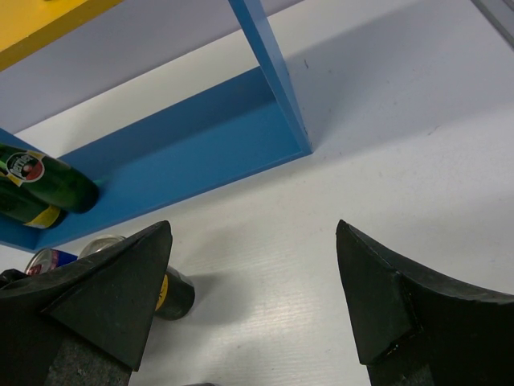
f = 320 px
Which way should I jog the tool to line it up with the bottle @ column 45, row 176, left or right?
left

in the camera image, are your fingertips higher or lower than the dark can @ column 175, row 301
higher

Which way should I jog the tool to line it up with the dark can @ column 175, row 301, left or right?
left

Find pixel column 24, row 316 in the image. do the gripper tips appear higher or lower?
higher

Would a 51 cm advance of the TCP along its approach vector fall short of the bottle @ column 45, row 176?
nope

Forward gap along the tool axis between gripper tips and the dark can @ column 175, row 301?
4.9 cm

